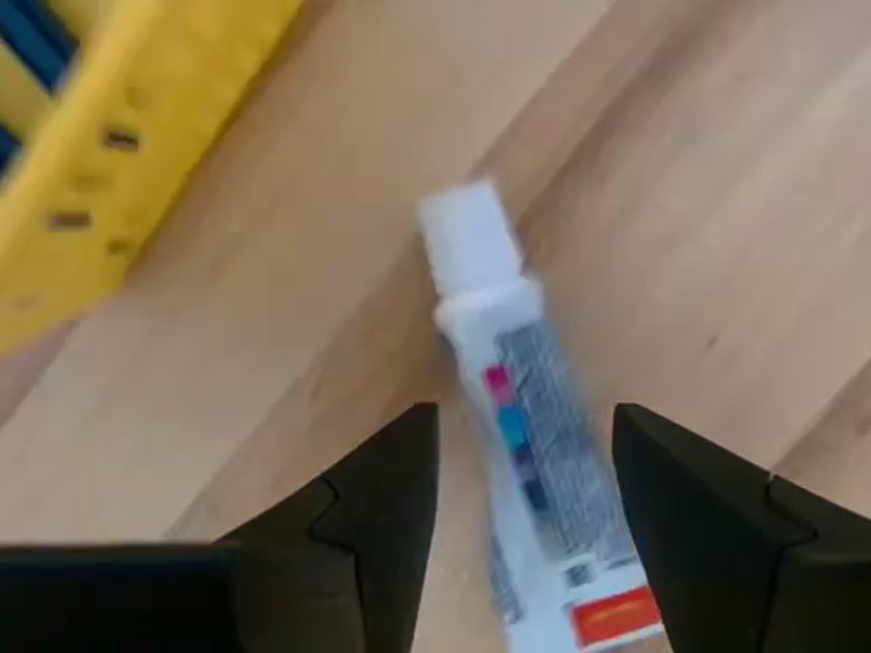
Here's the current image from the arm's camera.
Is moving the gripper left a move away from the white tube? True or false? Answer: true
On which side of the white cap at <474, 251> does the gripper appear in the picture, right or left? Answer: right
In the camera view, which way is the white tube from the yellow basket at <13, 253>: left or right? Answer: right
